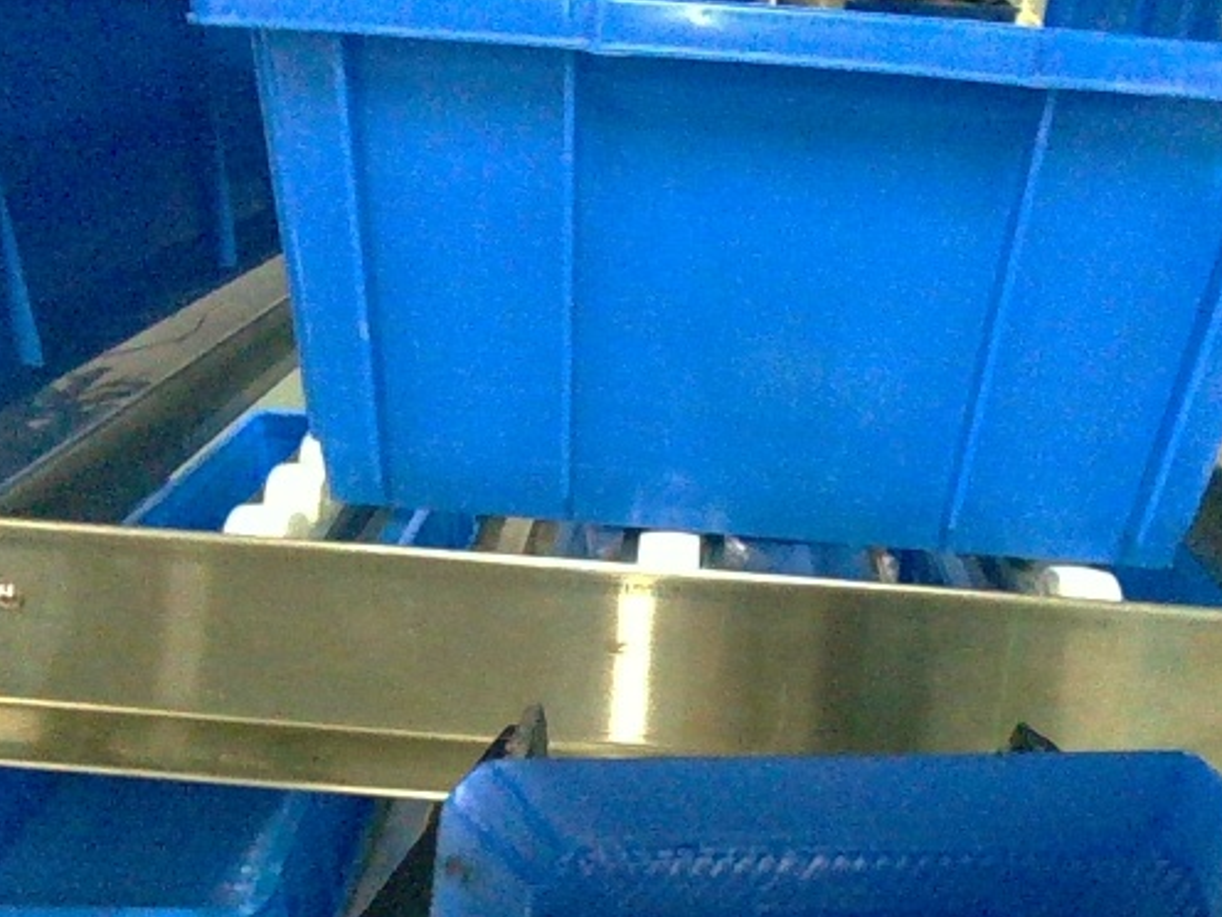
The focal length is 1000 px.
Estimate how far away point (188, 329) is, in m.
0.44
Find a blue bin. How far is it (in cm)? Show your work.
Location: (654, 264)
Edge pixels: (775, 535), (817, 12)
Apparent size = sqrt((817 - 775)^2 + (535 - 12)^2) = 525 px
True size ≈ 16.5 cm
Distance from the camera = focal length * true size / apparent size = 1000 * 16.5 / 525 = 31.4 cm
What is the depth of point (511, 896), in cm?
6.3
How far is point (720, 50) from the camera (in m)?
0.26
